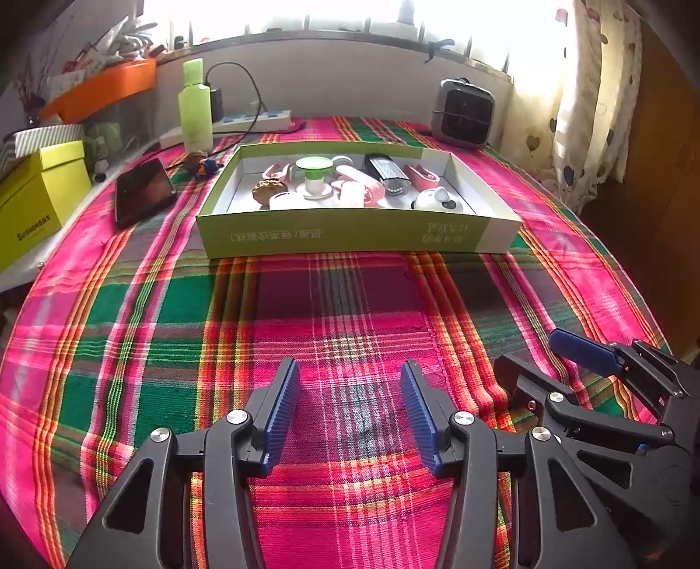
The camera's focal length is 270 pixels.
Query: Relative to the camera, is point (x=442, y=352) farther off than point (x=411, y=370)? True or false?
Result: True
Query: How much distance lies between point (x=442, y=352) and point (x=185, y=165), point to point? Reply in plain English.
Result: A string stretched from point (x=442, y=352) to point (x=185, y=165) would measure 34.1 cm.
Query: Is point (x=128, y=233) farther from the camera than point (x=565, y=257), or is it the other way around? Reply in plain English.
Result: Comparing how far point (x=128, y=233) and point (x=565, y=257) are from the camera, the farther is point (x=565, y=257).
